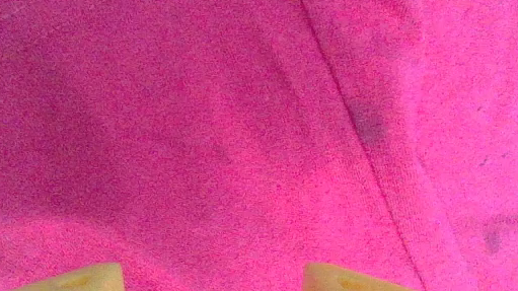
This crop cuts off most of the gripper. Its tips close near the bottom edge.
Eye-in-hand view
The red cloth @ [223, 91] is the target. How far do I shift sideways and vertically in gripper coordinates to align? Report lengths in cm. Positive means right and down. 0.3, -3.4
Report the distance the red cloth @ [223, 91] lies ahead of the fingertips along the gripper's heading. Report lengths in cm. 4.0
